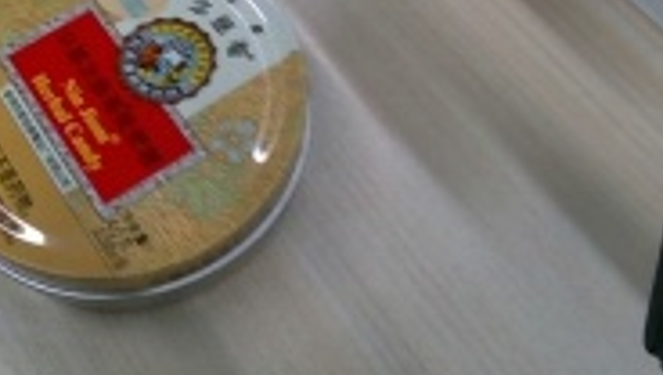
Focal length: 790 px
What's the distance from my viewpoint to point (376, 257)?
About 153 millimeters.
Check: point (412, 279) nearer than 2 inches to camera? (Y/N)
N.
